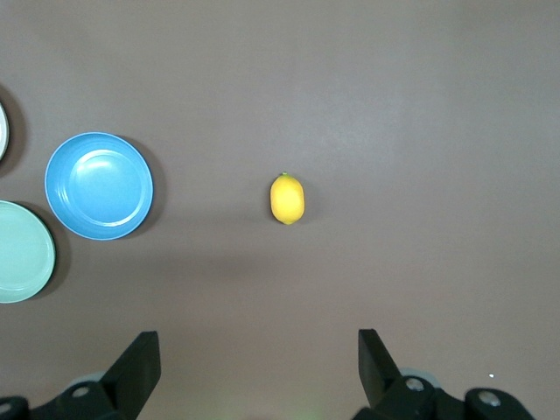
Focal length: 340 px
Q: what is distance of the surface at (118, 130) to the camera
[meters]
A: Approximately 0.626 m.
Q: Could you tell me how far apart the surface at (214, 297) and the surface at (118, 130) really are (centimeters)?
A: Around 36.5 cm.
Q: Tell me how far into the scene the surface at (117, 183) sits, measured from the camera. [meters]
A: About 0.630 m.
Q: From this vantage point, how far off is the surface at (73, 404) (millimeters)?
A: It's about 97 mm away.
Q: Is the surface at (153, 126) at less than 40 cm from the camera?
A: Nope
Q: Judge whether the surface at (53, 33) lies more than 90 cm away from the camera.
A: Nope
